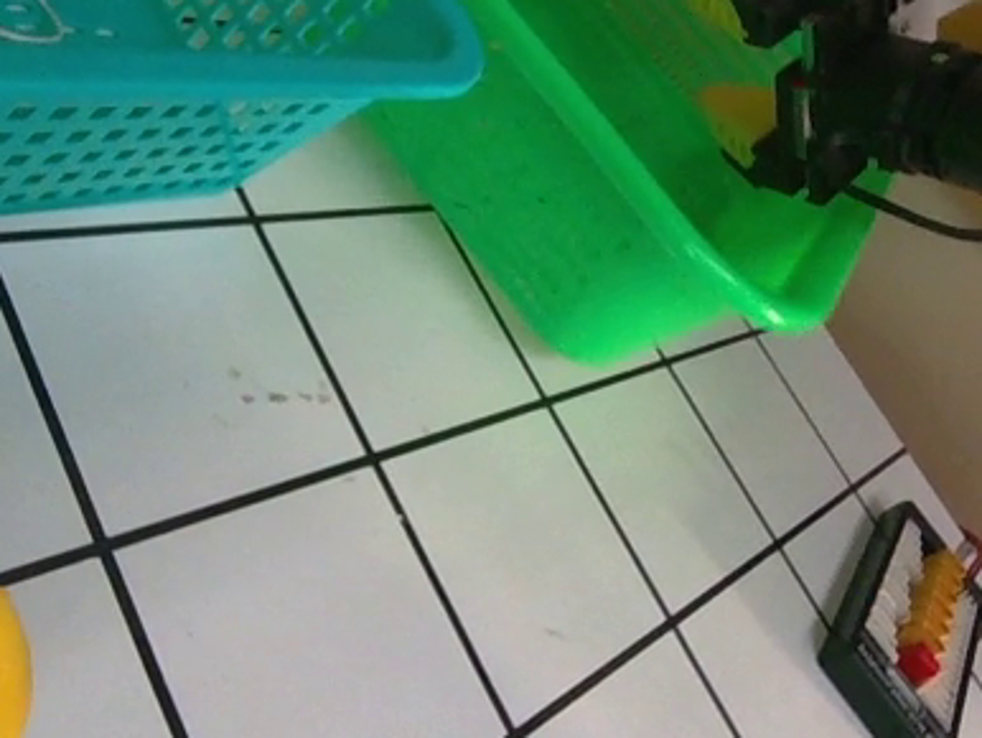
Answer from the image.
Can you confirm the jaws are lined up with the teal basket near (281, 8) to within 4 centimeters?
nope

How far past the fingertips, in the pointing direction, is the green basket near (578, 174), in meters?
About 0.270 meters, forward only.

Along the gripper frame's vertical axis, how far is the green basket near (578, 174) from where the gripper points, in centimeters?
The gripper should go 5.6 centimeters down.

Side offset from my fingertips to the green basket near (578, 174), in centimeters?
Looks like 2.4 centimeters to the right.

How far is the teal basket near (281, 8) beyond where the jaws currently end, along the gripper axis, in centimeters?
29.9 centimeters or so.

